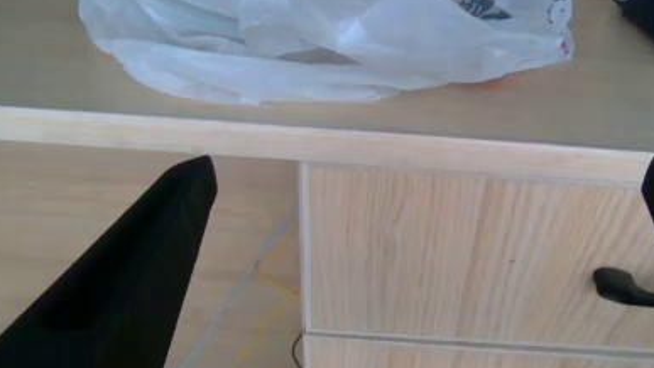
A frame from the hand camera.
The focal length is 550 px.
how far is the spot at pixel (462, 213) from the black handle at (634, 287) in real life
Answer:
105 mm.
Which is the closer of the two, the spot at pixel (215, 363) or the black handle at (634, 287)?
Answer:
The black handle at (634, 287).
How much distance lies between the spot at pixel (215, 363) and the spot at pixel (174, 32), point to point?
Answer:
1004 mm.
